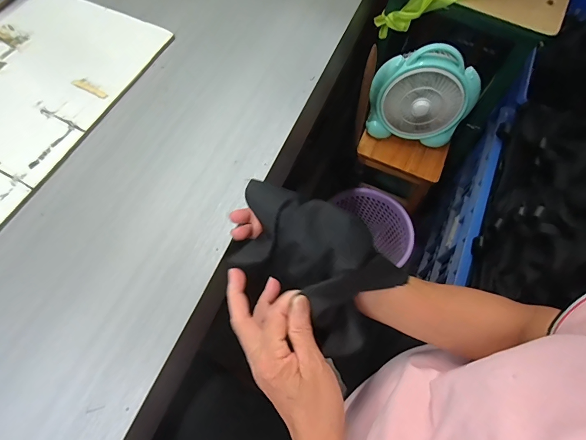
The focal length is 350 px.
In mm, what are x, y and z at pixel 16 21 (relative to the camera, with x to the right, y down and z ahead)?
(-496, -355, 626)

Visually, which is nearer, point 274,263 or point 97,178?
point 274,263

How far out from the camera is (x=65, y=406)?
15.51 inches

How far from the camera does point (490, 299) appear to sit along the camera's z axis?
1.240 feet

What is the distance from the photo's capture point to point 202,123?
56.3cm

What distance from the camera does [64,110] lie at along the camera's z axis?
55.1 centimetres

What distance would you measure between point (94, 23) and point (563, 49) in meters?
1.297

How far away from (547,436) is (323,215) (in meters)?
0.232

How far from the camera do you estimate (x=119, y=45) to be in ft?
1.976

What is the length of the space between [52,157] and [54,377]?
30.9cm

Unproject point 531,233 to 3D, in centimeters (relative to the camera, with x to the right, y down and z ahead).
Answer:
(42.5, 2.4, 62.2)

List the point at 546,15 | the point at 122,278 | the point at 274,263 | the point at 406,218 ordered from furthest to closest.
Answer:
the point at 406,218, the point at 546,15, the point at 122,278, the point at 274,263

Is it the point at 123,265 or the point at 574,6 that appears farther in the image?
the point at 574,6

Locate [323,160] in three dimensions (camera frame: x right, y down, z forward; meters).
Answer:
(0.091, -0.175, 1.035)

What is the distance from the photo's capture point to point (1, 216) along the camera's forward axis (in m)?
0.479

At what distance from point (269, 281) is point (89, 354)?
0.826 feet

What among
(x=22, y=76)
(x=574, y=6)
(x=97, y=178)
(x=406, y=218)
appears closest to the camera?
(x=97, y=178)

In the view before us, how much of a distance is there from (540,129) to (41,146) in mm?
945

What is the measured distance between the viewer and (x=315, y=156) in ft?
3.366

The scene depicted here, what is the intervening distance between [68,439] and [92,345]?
0.318 ft

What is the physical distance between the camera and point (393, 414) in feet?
1.107

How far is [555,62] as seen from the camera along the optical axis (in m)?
1.082

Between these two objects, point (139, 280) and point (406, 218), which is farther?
point (406, 218)
